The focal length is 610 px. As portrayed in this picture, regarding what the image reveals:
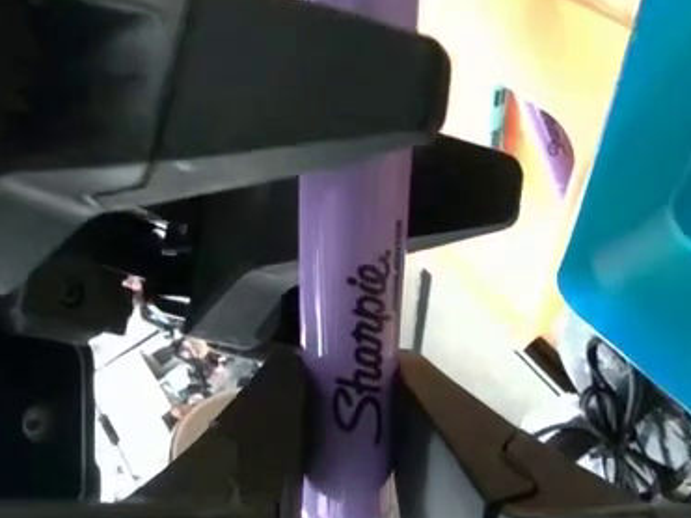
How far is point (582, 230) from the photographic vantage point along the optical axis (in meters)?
0.26

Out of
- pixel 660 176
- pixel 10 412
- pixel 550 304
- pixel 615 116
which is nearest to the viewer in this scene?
pixel 10 412

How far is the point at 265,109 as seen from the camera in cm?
7.6

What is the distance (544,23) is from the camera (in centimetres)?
30.5

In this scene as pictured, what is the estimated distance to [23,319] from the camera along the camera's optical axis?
0.13 metres

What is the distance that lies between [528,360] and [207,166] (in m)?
0.42

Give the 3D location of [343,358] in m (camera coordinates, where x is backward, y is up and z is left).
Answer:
(-0.093, -0.015, 0.000)

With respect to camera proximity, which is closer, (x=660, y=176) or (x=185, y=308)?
(x=185, y=308)

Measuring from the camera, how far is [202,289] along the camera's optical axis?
0.14 metres

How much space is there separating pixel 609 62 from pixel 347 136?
0.25 metres

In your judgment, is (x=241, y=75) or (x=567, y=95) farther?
(x=567, y=95)

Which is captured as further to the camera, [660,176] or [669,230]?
[669,230]

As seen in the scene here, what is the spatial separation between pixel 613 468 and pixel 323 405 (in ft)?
1.11

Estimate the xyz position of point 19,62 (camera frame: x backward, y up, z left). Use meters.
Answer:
(-0.092, 0.031, 0.051)

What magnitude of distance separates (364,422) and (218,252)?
60 millimetres

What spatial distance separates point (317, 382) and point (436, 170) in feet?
0.13

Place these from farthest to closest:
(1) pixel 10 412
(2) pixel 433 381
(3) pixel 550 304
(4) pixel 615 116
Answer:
(3) pixel 550 304, (4) pixel 615 116, (1) pixel 10 412, (2) pixel 433 381

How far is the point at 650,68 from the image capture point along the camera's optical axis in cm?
19.8

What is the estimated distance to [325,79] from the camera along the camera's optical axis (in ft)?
0.25

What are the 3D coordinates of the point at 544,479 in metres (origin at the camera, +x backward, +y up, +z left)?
(-0.064, -0.023, -0.021)

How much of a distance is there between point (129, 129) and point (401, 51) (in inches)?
1.47

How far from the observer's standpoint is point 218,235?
139 mm

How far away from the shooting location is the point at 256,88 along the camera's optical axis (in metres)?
0.08
